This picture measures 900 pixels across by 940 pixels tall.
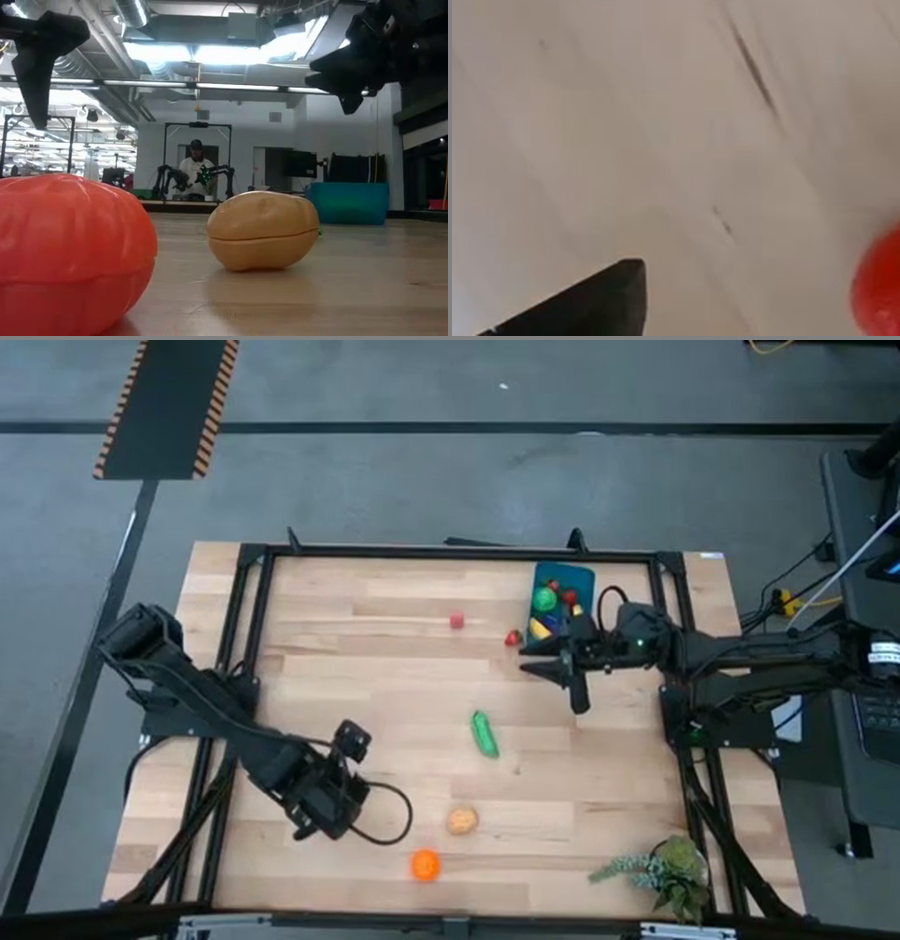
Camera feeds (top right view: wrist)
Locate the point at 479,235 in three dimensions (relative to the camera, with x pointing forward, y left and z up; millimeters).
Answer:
(244, 75, -27)

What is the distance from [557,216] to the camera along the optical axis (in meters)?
0.224

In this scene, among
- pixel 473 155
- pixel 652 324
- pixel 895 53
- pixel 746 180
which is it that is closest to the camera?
pixel 895 53

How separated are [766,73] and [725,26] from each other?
0.020 meters

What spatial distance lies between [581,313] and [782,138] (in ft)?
0.351

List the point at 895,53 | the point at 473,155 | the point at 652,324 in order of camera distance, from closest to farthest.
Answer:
the point at 895,53
the point at 652,324
the point at 473,155

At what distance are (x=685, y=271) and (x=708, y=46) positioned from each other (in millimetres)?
75

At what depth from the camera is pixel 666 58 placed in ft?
0.631

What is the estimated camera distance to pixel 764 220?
0.183 metres

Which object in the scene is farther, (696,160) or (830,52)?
(696,160)

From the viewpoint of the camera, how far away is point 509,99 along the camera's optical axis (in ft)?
0.746

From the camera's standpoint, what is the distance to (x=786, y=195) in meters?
0.178

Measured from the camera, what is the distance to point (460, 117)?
24.0 cm

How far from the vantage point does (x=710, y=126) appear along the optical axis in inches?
7.40

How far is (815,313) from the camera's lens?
0.587 ft

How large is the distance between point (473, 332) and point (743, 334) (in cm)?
12.3

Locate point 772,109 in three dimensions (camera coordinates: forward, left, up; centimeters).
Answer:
(17.7, -3.0, 1.8)

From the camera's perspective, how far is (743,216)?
0.187m

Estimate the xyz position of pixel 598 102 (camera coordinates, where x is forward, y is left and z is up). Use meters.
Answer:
(0.208, 0.025, 0.022)

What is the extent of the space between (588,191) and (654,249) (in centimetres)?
3.2

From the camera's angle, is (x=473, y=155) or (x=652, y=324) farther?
(x=473, y=155)

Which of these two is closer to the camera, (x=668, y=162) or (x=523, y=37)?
(x=668, y=162)
